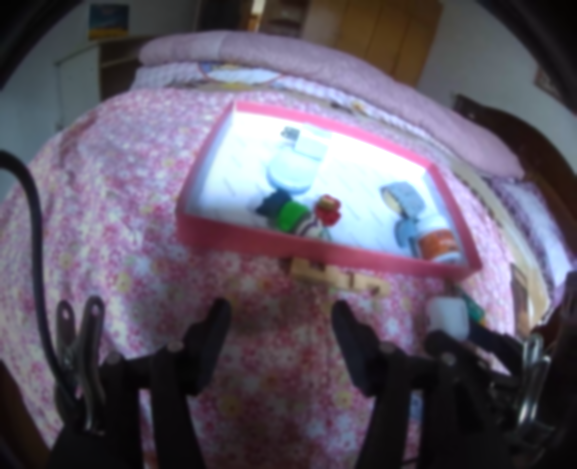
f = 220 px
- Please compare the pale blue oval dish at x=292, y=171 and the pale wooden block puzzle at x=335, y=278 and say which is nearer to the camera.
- The pale wooden block puzzle is closer to the camera.
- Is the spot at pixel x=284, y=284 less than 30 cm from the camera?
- yep
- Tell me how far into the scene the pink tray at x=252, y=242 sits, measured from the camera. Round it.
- Looks like 13 cm.
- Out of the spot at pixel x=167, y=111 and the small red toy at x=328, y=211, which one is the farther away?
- The spot at pixel x=167, y=111 is further.
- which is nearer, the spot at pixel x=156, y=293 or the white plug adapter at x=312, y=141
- It looks like the spot at pixel x=156, y=293 is nearer.
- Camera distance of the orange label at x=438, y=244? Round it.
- It's roughly 15 cm from the lens.
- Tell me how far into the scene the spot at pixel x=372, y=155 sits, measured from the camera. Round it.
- Maybe 25 cm.
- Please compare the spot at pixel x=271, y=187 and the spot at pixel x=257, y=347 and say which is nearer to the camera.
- That's the spot at pixel x=257, y=347.
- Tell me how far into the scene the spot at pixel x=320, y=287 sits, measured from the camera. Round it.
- 15 cm from the camera.
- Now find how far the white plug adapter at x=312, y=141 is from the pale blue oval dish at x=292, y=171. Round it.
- My estimate is 3 cm.
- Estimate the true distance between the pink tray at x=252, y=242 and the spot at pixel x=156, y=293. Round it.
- Around 7 cm, point to point.
